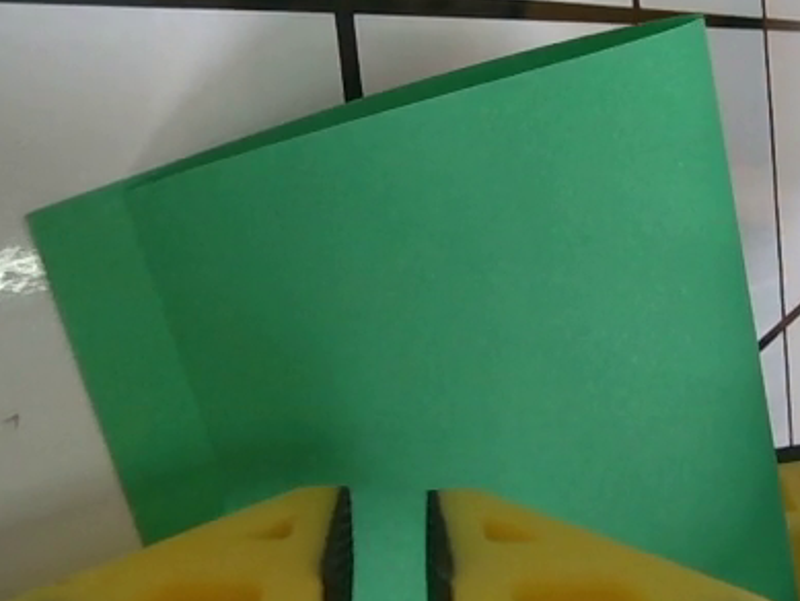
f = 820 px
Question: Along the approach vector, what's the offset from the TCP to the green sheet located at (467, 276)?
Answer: 17 millimetres

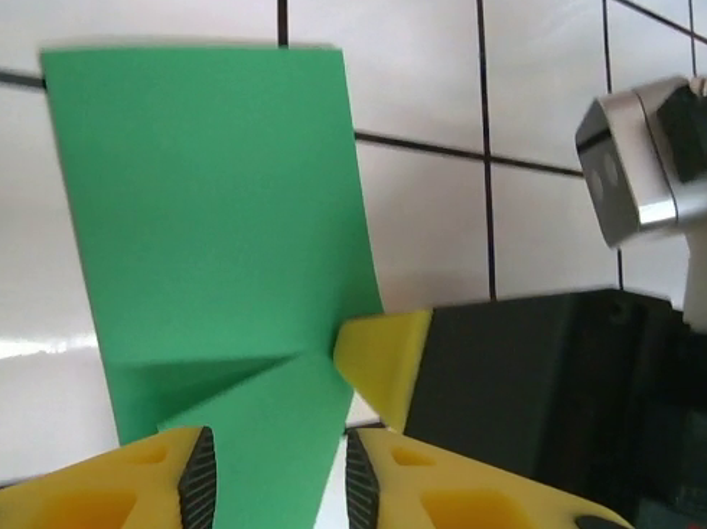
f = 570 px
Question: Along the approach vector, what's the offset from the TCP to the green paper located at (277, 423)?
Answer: 63 millimetres

